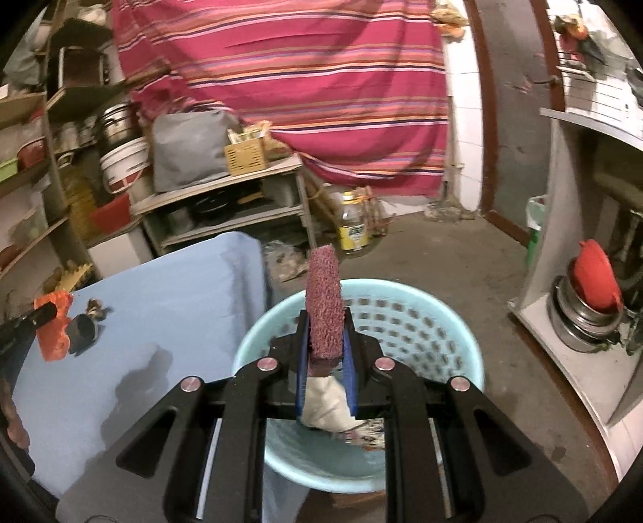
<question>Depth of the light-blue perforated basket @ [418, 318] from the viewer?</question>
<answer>~29.0 cm</answer>
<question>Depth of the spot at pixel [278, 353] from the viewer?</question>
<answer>~8.4 cm</answer>
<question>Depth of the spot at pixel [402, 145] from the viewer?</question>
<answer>~130.7 cm</answer>
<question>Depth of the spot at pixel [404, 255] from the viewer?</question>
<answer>~124.5 cm</answer>
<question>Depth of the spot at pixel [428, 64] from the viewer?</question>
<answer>~103.0 cm</answer>
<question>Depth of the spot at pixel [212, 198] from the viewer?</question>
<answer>~104.0 cm</answer>
